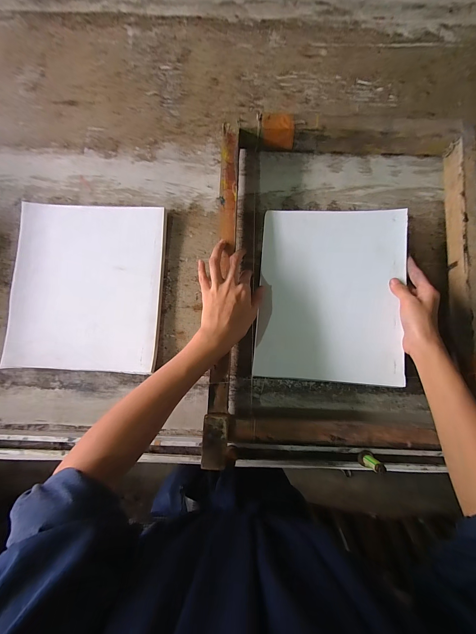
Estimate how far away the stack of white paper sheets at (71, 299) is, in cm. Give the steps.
Endpoints: (81, 205), (81, 371)
True span ≈ 26.8 cm
Span in pixels = 371 - 205 = 166 px
Focal length ≈ 260 px
Depth = focal length · true span / span in pixels = 260 · 26.8 / 166 = 42.0 cm
